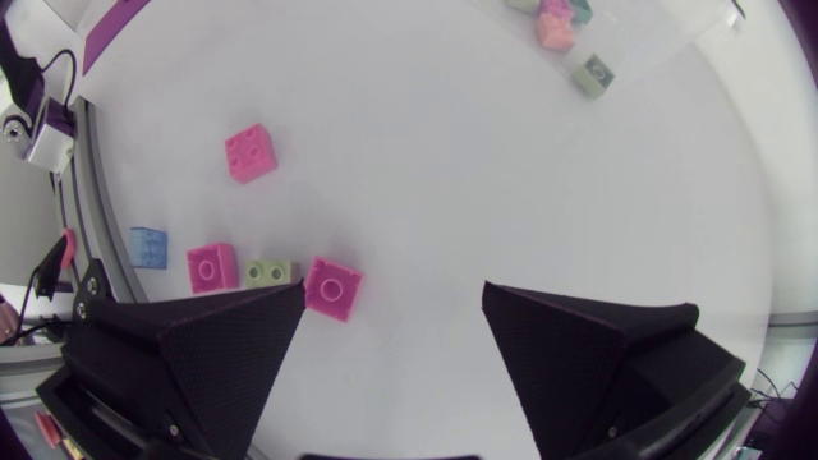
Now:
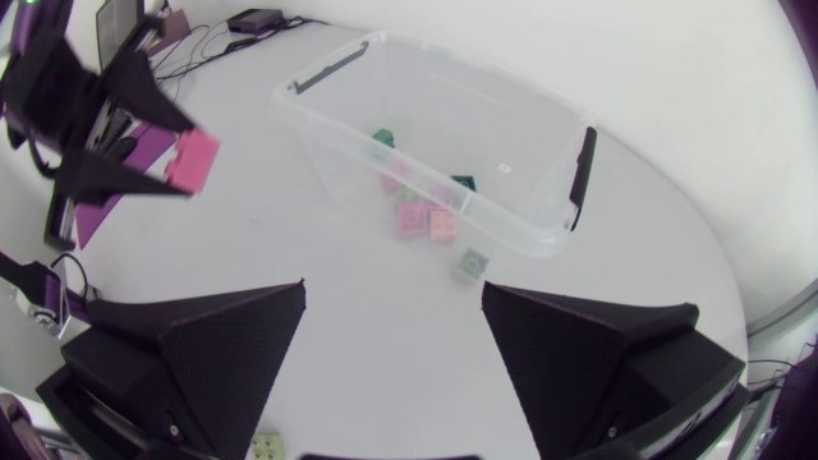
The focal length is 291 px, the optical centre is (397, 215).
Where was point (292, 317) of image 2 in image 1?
on the gripper
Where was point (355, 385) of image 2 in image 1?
[439, 186]
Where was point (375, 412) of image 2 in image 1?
[462, 234]
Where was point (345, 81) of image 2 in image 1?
out of view
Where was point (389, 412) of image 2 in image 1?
[482, 238]
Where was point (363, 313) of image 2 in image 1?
[460, 91]
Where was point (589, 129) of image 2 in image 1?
out of view
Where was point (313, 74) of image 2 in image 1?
out of view
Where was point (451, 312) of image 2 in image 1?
[569, 121]
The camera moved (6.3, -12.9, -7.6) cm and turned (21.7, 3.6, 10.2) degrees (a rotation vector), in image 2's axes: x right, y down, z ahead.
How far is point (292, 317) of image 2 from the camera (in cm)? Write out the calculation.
Match in image 1: it moves with the camera, so can't triangulate
Depth by eye ≈ 9.0 cm
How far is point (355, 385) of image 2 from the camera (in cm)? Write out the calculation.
Match in image 1: (439, 186)
Lens distortion: too large to triangulate
Depth by eye ≈ 26.8 cm
